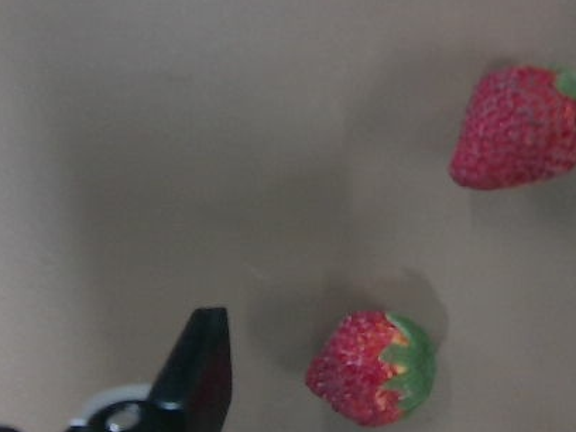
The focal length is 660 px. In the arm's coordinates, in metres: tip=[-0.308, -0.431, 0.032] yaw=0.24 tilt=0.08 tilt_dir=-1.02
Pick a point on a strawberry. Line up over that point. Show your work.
Strawberry: at (373, 372)
Where the gripper would land: (402, 264)
Gap right in the picture ~ -0.009 m
Gap up in the picture ~ -0.019 m
Picture right, in the arm's axes = (cos(yaw), sin(yaw)) = (cos(0.24), sin(0.24)) = (0.971, 0.238)
Picture up, in the arm's axes = (-sin(yaw), cos(yaw)) = (-0.238, 0.971)
Move = gap right * picture right + gap up * picture up = -0.009 * (0.971, 0.238) + (-0.019) * (-0.238, 0.971) = (-0.004, -0.021) m
Target = tip + move = (-0.308, -0.431) + (-0.004, -0.021) = (-0.312, -0.452) m
Distance to move = sqrt((-0.004)**2 + (-0.021)**2) = 0.021 m
Lined up before moving (within 0.02 m)? 0.021 >= 0.02, so no
